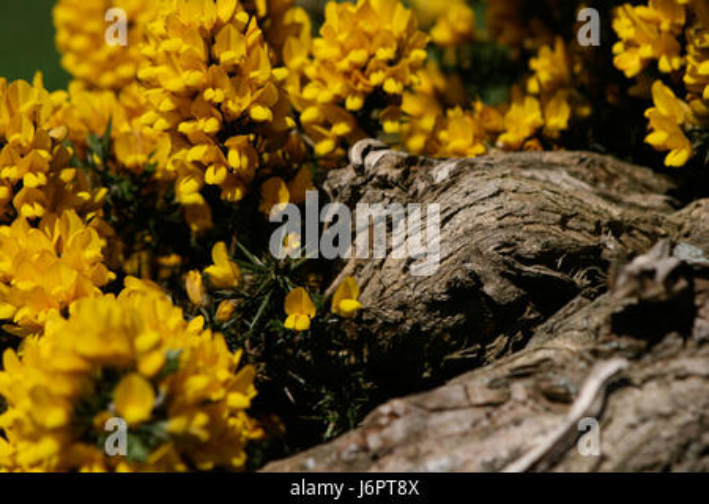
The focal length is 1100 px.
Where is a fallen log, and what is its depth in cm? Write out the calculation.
Location: (492, 251)
Endpoints: (350, 326), (668, 181)
Span in pixels = sqrt((668 - 350)**2 + (326 - 181)**2) = 349 px
Real span ~ 19.0 cm
Distance = focal length * real span / span in pixels = 1100 * 19.0 / 349 = 59.9 cm
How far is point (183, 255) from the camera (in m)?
0.678
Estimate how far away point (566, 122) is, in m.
0.692
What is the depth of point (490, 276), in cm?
58.7
